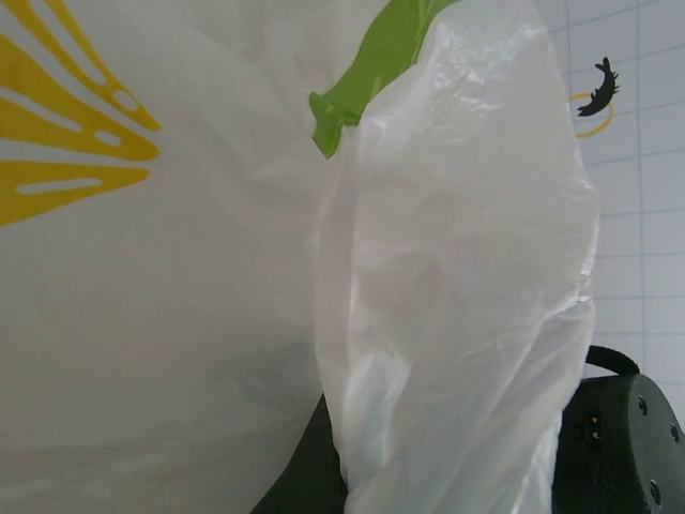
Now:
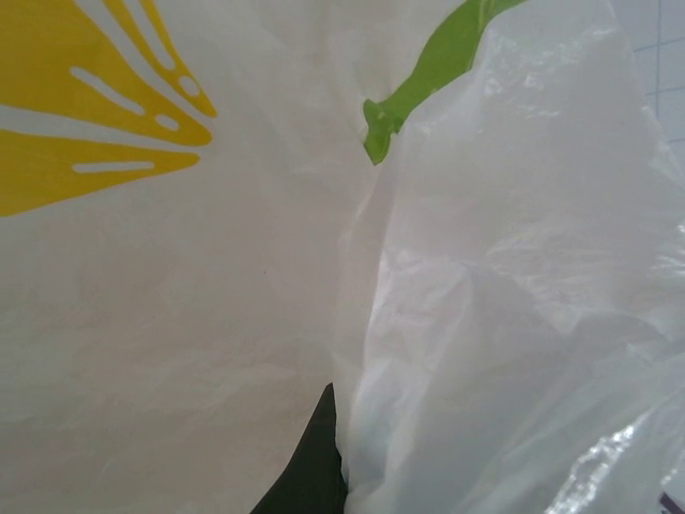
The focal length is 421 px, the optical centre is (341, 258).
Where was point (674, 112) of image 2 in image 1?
[656, 77]
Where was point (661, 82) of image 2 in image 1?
[642, 46]
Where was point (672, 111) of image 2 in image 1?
[654, 76]
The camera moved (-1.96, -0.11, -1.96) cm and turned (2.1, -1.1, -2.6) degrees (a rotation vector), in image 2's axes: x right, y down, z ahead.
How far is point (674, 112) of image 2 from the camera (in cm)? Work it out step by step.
In image 1: (656, 77)
Lens distortion: small
Without the rotation = (656, 77) rotated by (-2.1, 1.1, 2.6) degrees = (672, 107)
Parallax in y = 107 − 112 = -5 px, too small to triangulate
Depth ≈ 61.5 cm
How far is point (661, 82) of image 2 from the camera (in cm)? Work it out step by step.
In image 1: (642, 46)
Lens distortion: small
Without the rotation = (642, 46) rotated by (-2.1, 1.1, 2.6) degrees = (658, 76)
Parallax in y = 76 − 82 = -6 px, too small to triangulate
Depth ≈ 61.7 cm
